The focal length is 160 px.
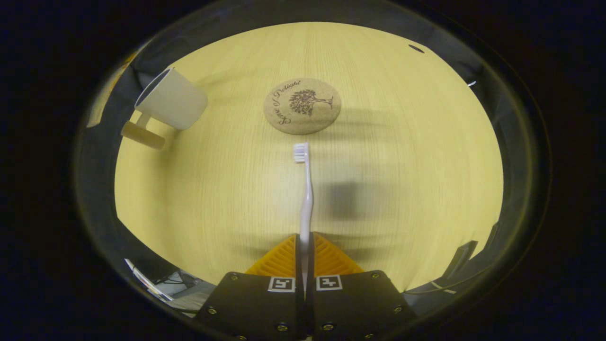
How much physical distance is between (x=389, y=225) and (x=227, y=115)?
0.253m

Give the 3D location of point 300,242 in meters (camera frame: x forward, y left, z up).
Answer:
(0.133, 0.003, -0.075)

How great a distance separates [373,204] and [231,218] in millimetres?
158

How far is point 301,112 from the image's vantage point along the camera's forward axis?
16.0 cm

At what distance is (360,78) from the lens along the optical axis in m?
0.165

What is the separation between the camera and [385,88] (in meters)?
0.159

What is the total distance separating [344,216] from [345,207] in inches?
0.43

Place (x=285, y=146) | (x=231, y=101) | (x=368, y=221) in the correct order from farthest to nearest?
(x=231, y=101) → (x=285, y=146) → (x=368, y=221)

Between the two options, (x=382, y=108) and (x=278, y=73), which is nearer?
(x=382, y=108)

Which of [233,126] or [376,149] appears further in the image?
[233,126]

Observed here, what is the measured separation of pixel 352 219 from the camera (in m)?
0.142

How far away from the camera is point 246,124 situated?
17.0 cm

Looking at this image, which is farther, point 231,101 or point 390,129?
point 231,101

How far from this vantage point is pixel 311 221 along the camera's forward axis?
0.146m

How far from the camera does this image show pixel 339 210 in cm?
14.5

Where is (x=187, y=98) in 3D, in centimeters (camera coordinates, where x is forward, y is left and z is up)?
(13.5, 15.8, 11.7)

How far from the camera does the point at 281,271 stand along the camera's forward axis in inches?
3.27

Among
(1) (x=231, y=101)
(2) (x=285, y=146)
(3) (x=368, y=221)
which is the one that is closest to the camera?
(3) (x=368, y=221)

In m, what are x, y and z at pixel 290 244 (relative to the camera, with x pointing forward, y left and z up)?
(0.123, 0.012, -0.071)

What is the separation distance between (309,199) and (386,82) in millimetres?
217

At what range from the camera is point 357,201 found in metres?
0.144

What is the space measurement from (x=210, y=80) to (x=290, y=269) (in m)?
0.351

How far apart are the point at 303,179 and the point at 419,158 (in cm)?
14.0
